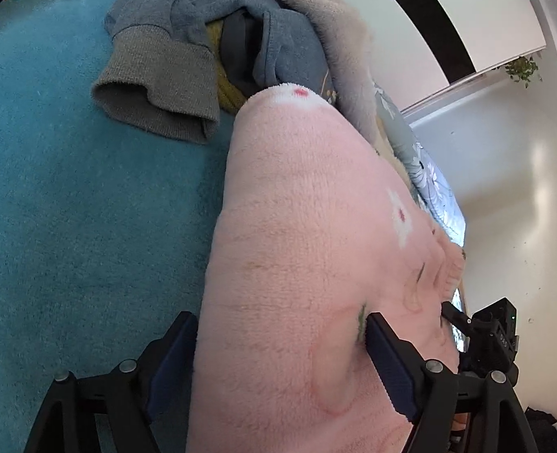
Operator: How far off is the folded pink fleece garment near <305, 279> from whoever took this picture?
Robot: 8.8 cm.
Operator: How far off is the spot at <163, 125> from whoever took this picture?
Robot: 13.9 cm.
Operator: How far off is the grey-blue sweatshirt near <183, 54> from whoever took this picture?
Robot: 13.2 cm.
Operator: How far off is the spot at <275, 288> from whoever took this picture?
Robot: 8.5 cm.
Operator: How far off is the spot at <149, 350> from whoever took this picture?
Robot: 7.3 cm.
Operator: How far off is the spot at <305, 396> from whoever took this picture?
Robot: 7.2 cm.
